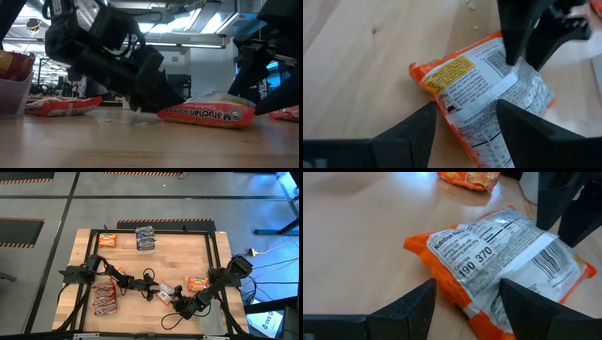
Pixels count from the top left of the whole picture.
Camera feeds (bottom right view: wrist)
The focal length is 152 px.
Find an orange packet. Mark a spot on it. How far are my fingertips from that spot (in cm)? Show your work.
Where the fingertips would meet: at (467, 284), depth ≈ 11.0 cm
Orange packet: at (504, 265), depth ≈ 11.0 cm
Ahead = object depth - fingertip depth = 11.0 - 11.0 = 0.0 cm
Right of the fingertips ≈ 2.7 cm
Down from the fingertips ≈ -1.3 cm
Total distance = √(ahead² + right² + down²) = √(0.0² + 2.7² + (-1.3)²) = 3.0 cm
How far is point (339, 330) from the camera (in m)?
0.036
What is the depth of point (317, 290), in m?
0.103
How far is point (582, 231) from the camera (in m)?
0.166
